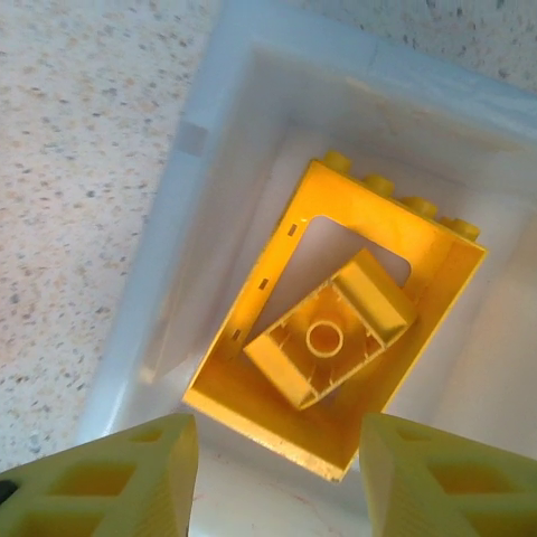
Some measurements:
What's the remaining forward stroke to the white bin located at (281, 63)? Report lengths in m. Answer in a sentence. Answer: The axial distance from the jaws to the white bin located at (281, 63) is 0.044 meters.
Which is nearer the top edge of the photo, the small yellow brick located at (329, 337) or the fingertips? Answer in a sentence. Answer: The small yellow brick located at (329, 337) is nearer the top of the photo than the fingertips.
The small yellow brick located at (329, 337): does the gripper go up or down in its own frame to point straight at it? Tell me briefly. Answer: Shift down.
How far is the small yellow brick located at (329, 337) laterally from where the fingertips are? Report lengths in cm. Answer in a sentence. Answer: The horizontal offset in the image from the tool tip to the small yellow brick located at (329, 337) is 2.0 centimeters to the right.
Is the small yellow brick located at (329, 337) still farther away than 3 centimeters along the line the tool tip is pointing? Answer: yep
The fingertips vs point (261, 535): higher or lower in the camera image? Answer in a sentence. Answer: The fingertips are higher in the camera image.
